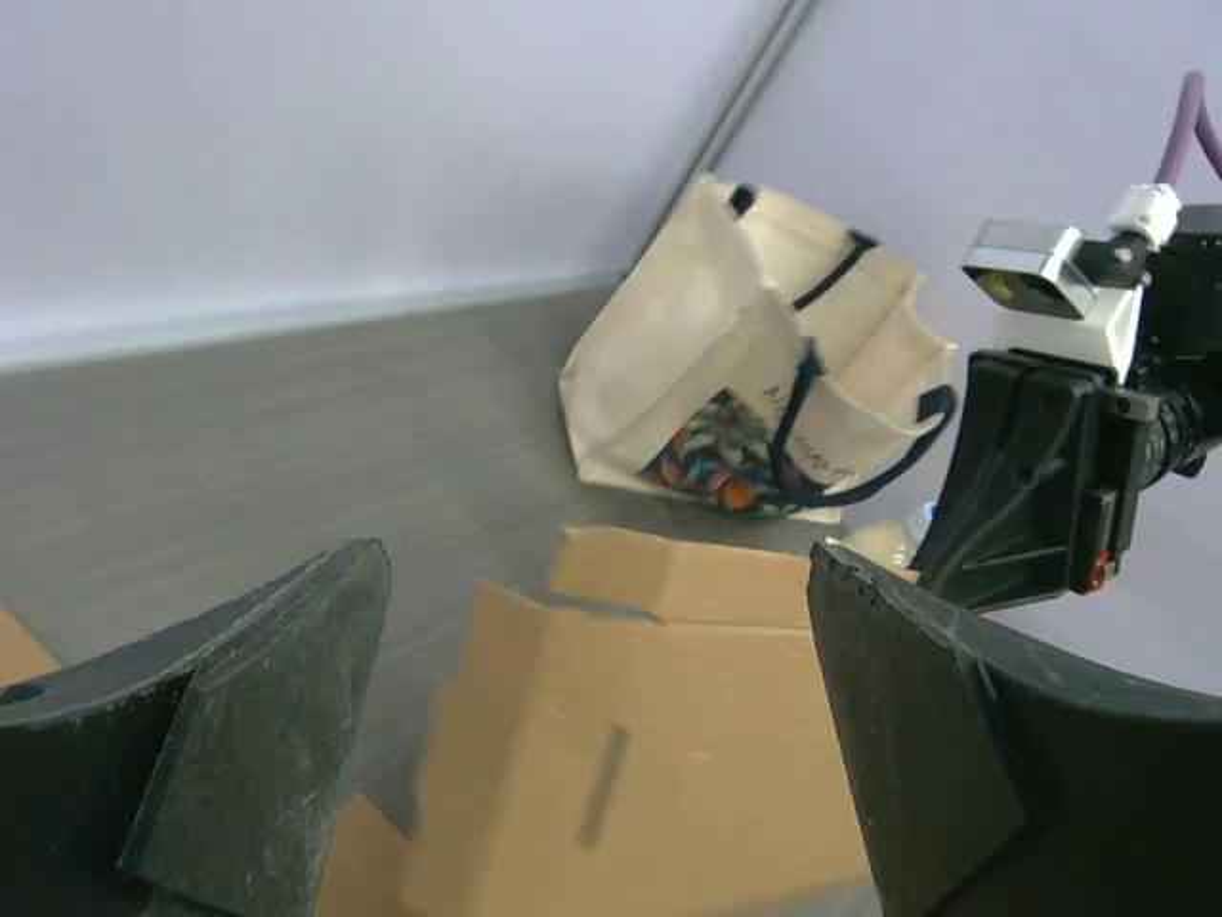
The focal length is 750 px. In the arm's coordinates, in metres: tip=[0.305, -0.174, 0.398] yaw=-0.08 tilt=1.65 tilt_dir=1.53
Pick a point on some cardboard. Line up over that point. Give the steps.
Cardboard: pixel (642, 768)
Where the gripper would land: below the image
Error right in the image ≈ 0.080 m
Error up in the image ≈ 0.021 m
Image right, in the arm's axes = (cos(yaw), sin(yaw)) = (cos(-0.08), sin(-0.08)) = (0.997, -0.080)
Image up, in the arm's axes = (-sin(yaw), cos(yaw)) = (0.080, 0.997)
Move = error right · image right + error up · image up = 0.080 · (0.997, -0.080) + 0.021 · (0.080, 0.997) = (0.081, 0.015) m
New position = tip + move = (0.305, -0.174) + (0.081, 0.015) = (0.386, -0.159) m
Distance to move = √(0.081² + 0.015²) = 0.082 m
Lined up before the move (within 0.02 m)? 0.082 ≥ 0.02, so no
